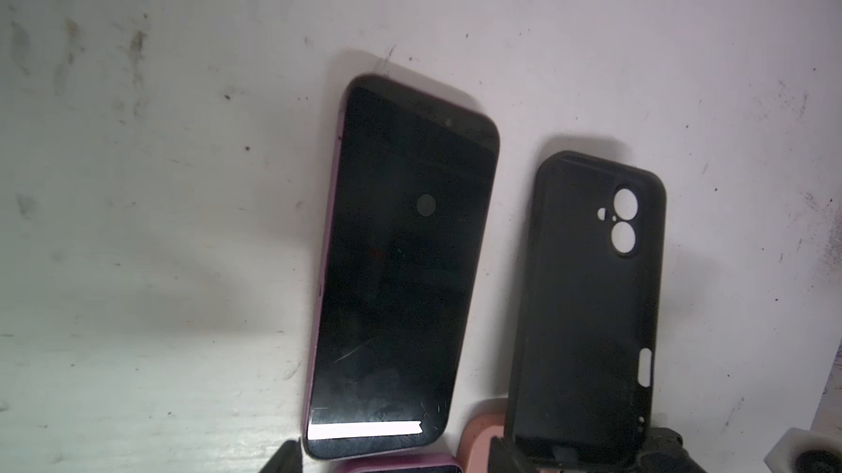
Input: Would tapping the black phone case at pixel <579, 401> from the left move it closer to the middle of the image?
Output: No.
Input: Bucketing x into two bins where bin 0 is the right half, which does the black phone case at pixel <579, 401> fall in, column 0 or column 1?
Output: Column 0.
